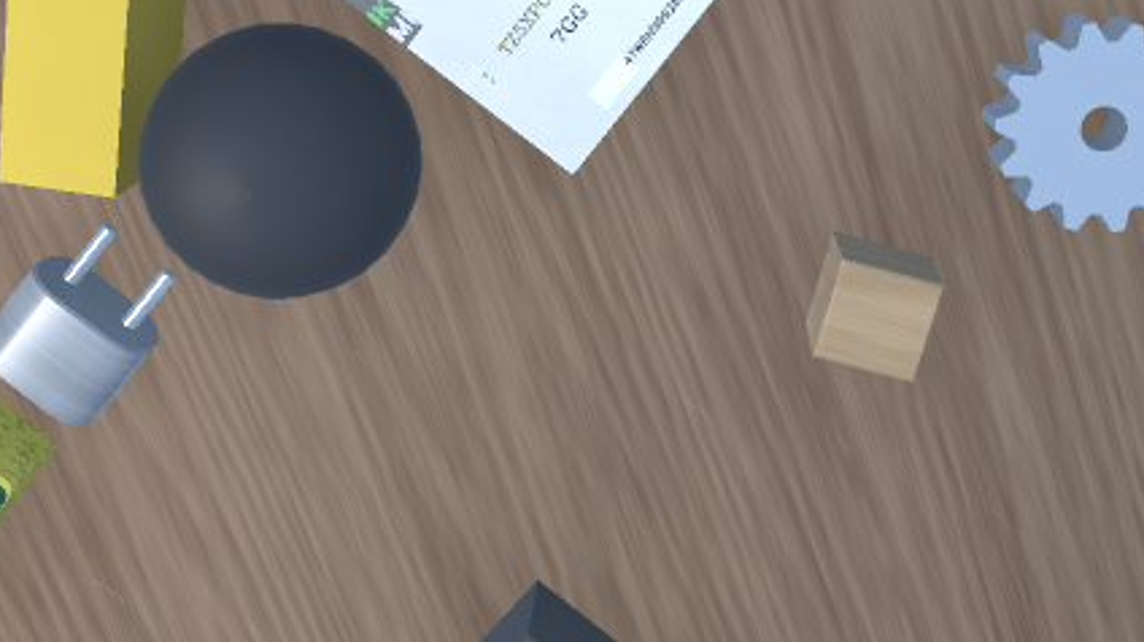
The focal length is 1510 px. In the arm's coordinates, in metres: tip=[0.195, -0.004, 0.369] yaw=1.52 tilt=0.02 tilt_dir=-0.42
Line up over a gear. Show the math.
Gear: pixel (1129, 136)
Where the gripper would land: (674, 111)
Error right in the image ≈ 0.113 m
Error up in the image ≈ 0.000 m
Image right, in the arm's axes = (cos(yaw), sin(yaw)) = (cos(1.52), sin(1.52)) = (0.051, 0.999)
Image up, in the arm's axes = (-sin(yaw), cos(yaw)) = (-0.999, 0.051)
Move = error right * image right + error up * image up = 0.113 * (0.051, 0.999) + 0.000 * (-0.999, 0.051) = (0.006, 0.113) m
Target = tip + move = (0.195, -0.004) + (0.006, 0.113) = (0.201, 0.109) m
Distance to move = sqrt(0.006^2 + 0.113^2) = 0.113 m
Lined up before the move (within 0.02 m)? 0.113 >= 0.02, so no
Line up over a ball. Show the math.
Ball: pixel (279, 160)
Where the gripper would land: (674, 111)
Error right in the image ≈ -0.086 m
Error up in the image ≈ 0.000 m
Image right, in the arm's axes = (cos(yaw), sin(yaw)) = (cos(1.52), sin(1.52)) = (0.051, 0.999)
Image up, in the arm's axes = (-sin(yaw), cos(yaw)) = (-0.999, 0.051)
Move = error right * image right + error up * image up = -0.086 * (0.051, 0.999) + 0.000 * (-0.999, 0.051) = (-0.004, -0.086) m
Target = tip + move = (0.195, -0.004) + (-0.004, -0.086) = (0.191, -0.090) m
Distance to move = sqrt((-0.004)^2 + (-0.086)^2) = 0.086 m
Lined up before the move (within 0.02 m)? 0.086 >= 0.02, so no
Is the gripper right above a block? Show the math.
Block: pixel (875, 306)
Where the gripper would land: (674, 111)
Error right in the image ≈ 0.051 m
Error up in the image ≈ -0.042 m
Image right, in the arm's axes = (cos(yaw), sin(yaw)) = (cos(1.52), sin(1.52)) = (0.051, 0.999)
Image up, in the arm's axes = (-sin(yaw), cos(yaw)) = (-0.999, 0.051)
Move = error right * image right + error up * image up = 0.051 * (0.051, 0.999) + (-0.042) * (-0.999, 0.051) = (0.045, 0.049) m
Target = tip + move = (0.195, -0.004) + (0.045, 0.049) = (0.240, 0.045) m
Distance to move = sqrt(0.045^2 + 0.049^2) = 0.067 m
Lined up (within 0.02 m)? 0.067 >= 0.02, so no
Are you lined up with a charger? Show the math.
Charger: pixel (71, 335)
Where the gripper would land: (674, 111)
Error right in the image ≈ -0.152 m
Error up in the image ≈ -0.058 m
Image right, in the arm's axes = (cos(yaw), sin(yaw)) = (cos(1.52), sin(1.52)) = (0.051, 0.999)
Image up, in the arm's axes = (-sin(yaw), cos(yaw)) = (-0.999, 0.051)
Move = error right * image right + error up * image up = -0.152 * (0.051, 0.999) + (-0.058) * (-0.999, 0.051) = (0.050, -0.155) m
Target = tip + move = (0.195, -0.004) + (0.050, -0.155) = (0.245, -0.159) m
Distance to move = sqrt(0.050^2 + (-0.155)^2) = 0.163 m
Lined up (within 0.02 m)? 0.163 >= 0.02, so no
